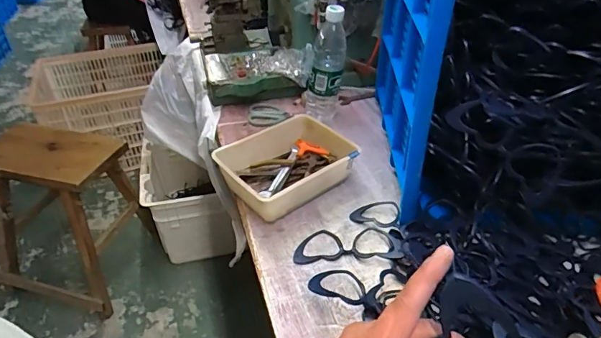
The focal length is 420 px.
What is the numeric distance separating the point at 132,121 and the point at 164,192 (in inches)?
13.58

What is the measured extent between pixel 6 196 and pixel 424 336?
128.0cm

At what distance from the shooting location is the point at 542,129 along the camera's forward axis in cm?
56.6

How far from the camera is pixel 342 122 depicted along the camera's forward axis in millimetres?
889

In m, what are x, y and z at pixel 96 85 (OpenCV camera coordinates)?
(-1.020, -0.418, 2.087)

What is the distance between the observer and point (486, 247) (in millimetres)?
523

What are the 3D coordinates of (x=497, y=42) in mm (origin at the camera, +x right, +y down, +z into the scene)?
(248, -159, 535)

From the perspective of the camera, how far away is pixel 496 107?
0.475 m

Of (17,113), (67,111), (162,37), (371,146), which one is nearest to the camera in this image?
(371,146)

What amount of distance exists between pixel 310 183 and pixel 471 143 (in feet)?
0.756

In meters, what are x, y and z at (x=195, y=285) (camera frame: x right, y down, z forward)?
(-0.344, 0.382, 1.381)

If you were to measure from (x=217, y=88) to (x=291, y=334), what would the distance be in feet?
1.791

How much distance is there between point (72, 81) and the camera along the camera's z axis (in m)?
1.994

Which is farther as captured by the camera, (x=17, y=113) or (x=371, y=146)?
(x=17, y=113)

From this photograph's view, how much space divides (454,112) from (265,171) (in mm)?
329

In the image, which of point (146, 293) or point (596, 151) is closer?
point (596, 151)

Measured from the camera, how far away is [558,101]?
0.497m

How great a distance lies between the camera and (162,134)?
1353 mm

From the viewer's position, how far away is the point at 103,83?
2.067m

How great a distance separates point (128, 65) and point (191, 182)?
2.271 feet

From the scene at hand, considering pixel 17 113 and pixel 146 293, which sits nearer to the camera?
pixel 146 293

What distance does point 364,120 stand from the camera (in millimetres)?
898

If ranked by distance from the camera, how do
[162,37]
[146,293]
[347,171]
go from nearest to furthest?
[347,171], [146,293], [162,37]
